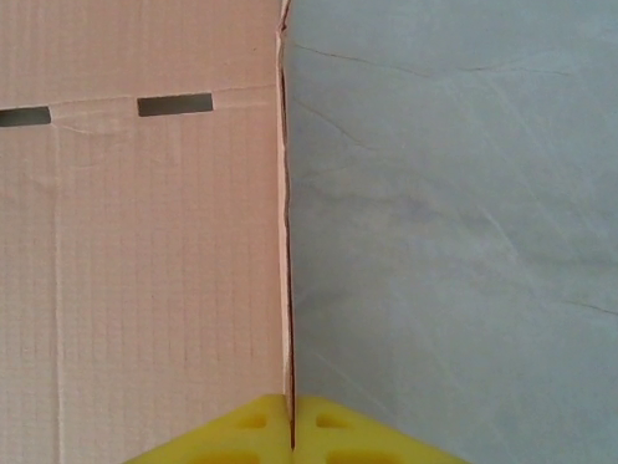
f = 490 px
**What's the depth to the surface at (x=36, y=434)?**
roughly 0.125 m

**distance from camera to the surface at (x=123, y=144)?**
roughly 0.126 m

**So how far away from us is the surface at (x=280, y=115) in this picture?**
roughly 0.123 m

**Camera-to-surface at (x=545, y=428) range?**
roughly 0.137 m

**Depth to the surface at (x=258, y=287), please.**
roughly 0.122 m

**Quick check: how far is the surface at (x=258, y=287) from the surface at (x=545, y=428)?**
roughly 0.090 m

**So how far away from us is the surface at (x=76, y=319) in this picture?**
roughly 0.125 m

